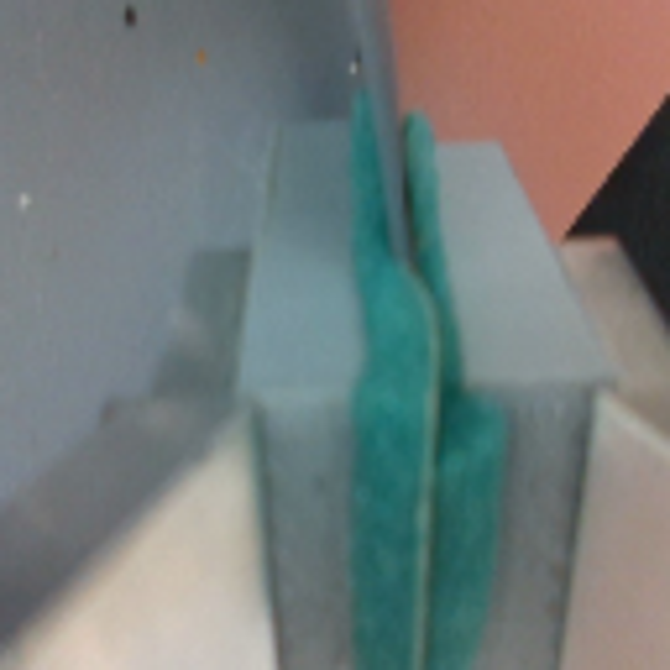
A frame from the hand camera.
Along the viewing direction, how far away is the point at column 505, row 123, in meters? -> Depth: 0.148 meters.
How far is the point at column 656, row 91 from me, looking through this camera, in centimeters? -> Its depth is about 14.5 centimeters.
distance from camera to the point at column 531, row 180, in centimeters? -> I'd say 15.2 centimeters.
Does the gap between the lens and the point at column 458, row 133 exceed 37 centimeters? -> no
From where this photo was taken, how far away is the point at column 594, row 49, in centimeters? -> About 14.2 centimeters from the camera.
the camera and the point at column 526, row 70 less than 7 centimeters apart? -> no
